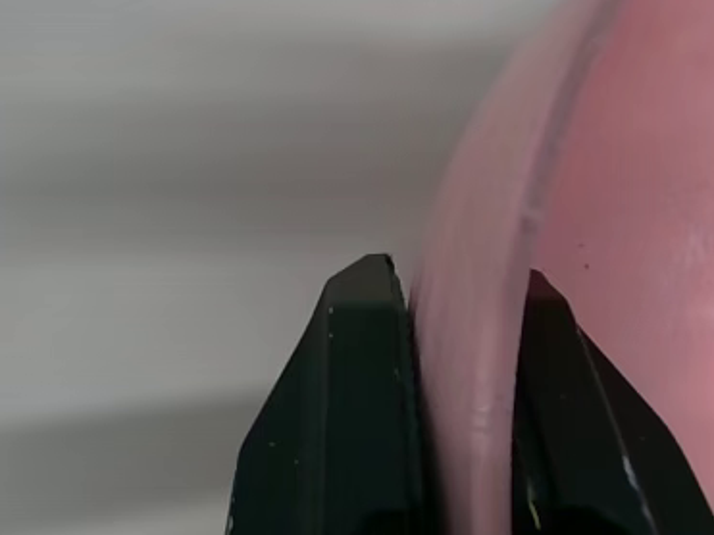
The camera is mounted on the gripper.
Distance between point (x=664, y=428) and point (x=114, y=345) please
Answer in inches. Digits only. 3.2
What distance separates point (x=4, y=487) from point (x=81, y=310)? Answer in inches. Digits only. 1.0
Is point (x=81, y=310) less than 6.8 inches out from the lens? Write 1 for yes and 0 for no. 1
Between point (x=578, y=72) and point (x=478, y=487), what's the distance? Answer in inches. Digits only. 1.4
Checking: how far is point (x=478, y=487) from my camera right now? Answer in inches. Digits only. 2.5
